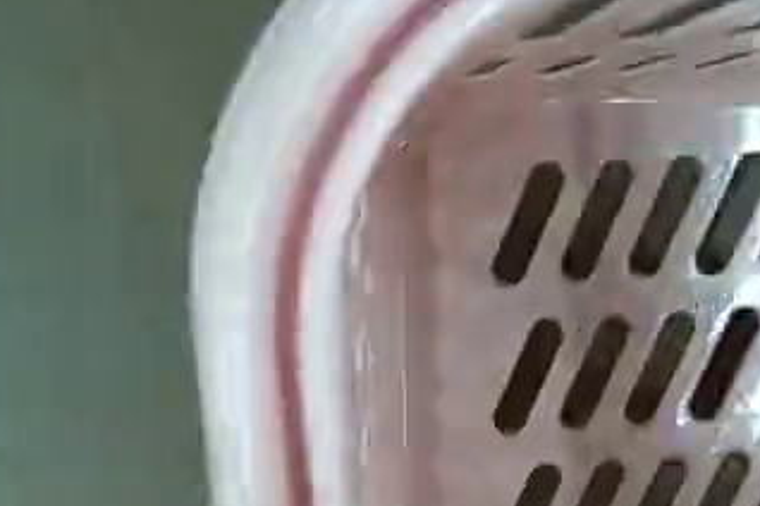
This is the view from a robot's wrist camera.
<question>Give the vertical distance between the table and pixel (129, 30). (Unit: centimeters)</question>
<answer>Roughly 0.0 centimetres.</answer>
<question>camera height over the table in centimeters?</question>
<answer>Roughly 26.2 centimetres.</answer>
